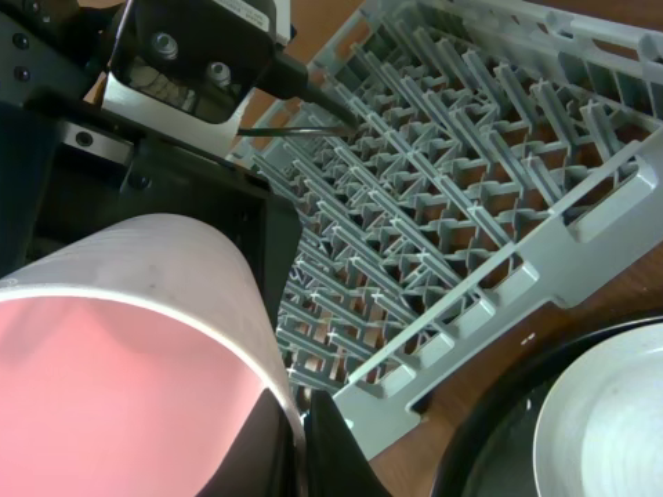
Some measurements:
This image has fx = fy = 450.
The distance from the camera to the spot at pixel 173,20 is 13.3 cm.
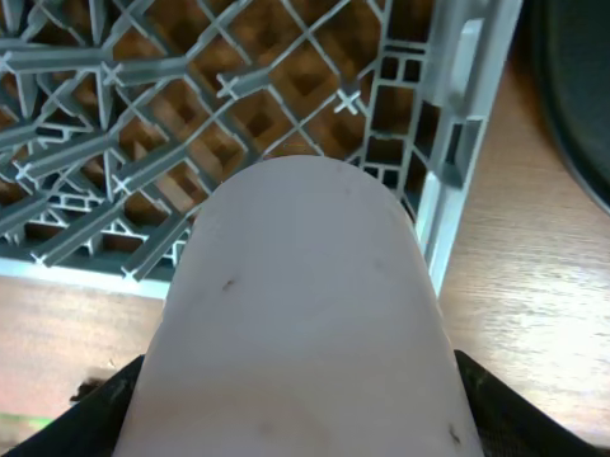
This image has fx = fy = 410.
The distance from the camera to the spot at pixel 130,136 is 28.9 cm.
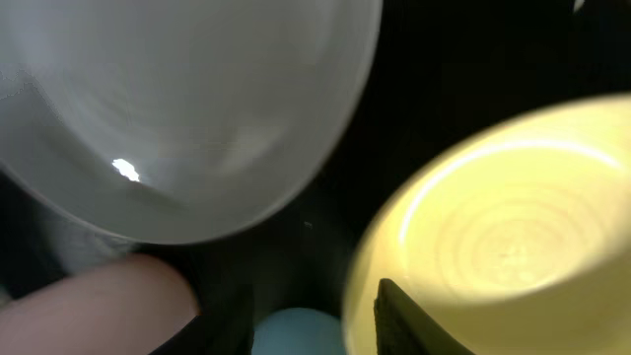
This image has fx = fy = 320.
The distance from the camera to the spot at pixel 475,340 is 13.2 cm.
